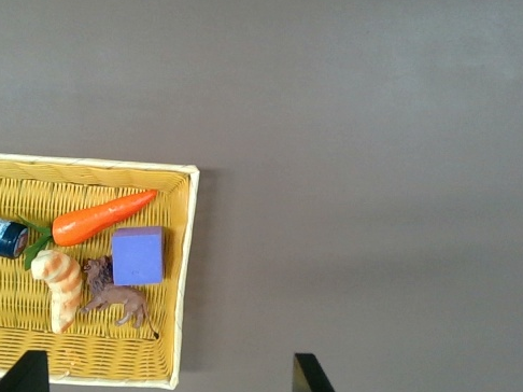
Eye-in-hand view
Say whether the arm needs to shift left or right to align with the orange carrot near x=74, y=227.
Hmm, left.
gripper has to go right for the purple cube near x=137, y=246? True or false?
False
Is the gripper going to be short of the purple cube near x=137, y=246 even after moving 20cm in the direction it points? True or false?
True
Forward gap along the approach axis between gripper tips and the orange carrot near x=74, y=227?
36.9cm or so.
